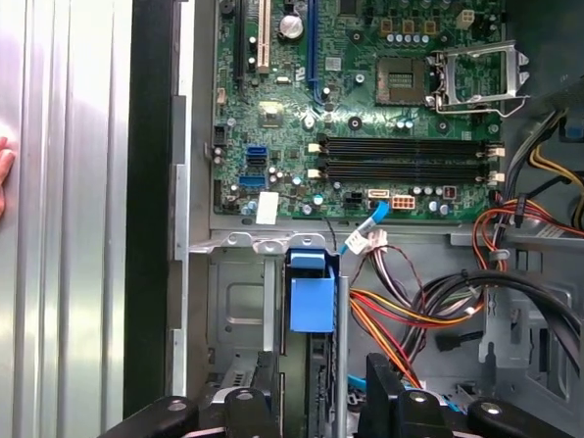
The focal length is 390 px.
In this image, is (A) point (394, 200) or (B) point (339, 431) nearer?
(B) point (339, 431)

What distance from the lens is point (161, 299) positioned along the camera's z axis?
0.568ft

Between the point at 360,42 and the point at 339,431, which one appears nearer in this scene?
the point at 339,431

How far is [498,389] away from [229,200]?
0.281 m

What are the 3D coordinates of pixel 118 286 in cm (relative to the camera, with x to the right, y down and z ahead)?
(-15.8, 6.1, 35.1)

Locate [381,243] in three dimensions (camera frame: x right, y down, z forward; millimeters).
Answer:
(75, 21, 325)

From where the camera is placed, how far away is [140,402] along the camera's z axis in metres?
0.172

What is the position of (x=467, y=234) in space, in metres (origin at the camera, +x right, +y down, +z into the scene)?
(0.152, 0.014, 0.332)

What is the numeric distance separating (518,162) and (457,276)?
11.3cm

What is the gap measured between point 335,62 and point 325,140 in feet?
0.246

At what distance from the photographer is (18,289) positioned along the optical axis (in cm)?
35.2

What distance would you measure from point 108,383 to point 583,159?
0.472 metres

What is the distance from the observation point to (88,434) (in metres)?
0.349

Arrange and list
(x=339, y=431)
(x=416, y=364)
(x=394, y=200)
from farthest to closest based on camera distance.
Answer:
(x=416, y=364)
(x=394, y=200)
(x=339, y=431)

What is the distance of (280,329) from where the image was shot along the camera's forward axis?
194 millimetres

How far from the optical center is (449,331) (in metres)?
0.340

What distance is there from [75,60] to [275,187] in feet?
0.722

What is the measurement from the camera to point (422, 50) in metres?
0.330

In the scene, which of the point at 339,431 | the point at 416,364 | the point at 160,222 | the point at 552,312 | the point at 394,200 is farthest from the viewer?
the point at 416,364

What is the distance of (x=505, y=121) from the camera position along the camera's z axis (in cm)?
34.0

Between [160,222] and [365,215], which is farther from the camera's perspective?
[365,215]

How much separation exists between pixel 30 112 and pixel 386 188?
1.074ft

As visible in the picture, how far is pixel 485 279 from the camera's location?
0.920ft
